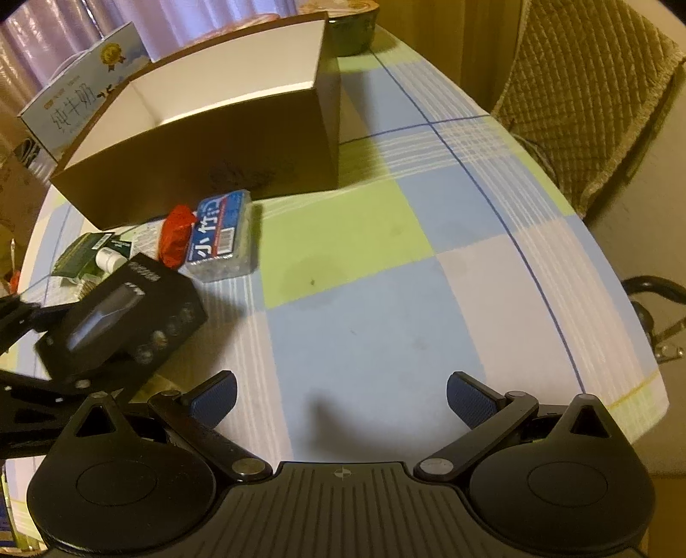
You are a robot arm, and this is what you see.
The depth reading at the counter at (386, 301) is 253 millimetres.
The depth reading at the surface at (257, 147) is 257 millimetres.
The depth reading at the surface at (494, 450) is 63 millimetres.
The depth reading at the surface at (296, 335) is 252 millimetres.
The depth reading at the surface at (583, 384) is 195 millimetres.
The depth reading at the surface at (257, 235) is 302 millimetres.
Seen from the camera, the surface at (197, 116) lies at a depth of 217 millimetres.
